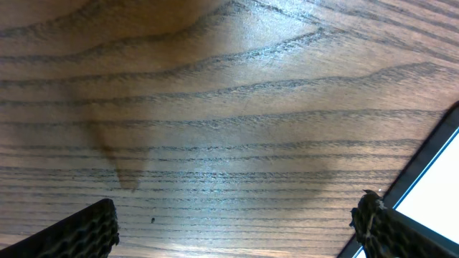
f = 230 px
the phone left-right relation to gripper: Right.
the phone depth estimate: 12cm.
